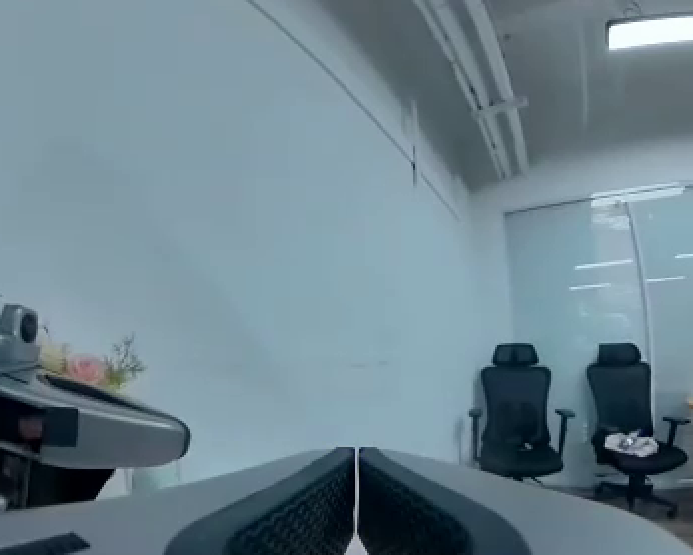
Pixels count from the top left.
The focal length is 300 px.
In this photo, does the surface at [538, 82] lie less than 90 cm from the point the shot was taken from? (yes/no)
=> no
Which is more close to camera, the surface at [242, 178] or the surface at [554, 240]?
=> the surface at [242, 178]
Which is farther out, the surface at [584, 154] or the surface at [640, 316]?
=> the surface at [584, 154]
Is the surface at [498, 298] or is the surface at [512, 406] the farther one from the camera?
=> the surface at [498, 298]
